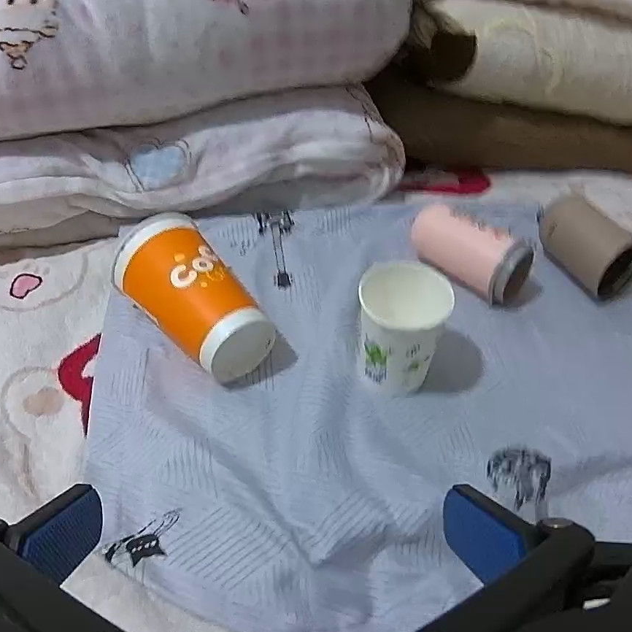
Prompt: If this photo were mirrored by mistake, on which side of the orange paper cup at pixel (168, 269) would the white paper cup at pixel (407, 299) appear, left or right?
Response: Left.

Prompt: Suppose the orange paper cup at pixel (168, 269) and the white paper cup at pixel (407, 299) switched positions. On which side of the white paper cup at pixel (407, 299) would the orange paper cup at pixel (168, 269) then be, left or right?
Response: Right.

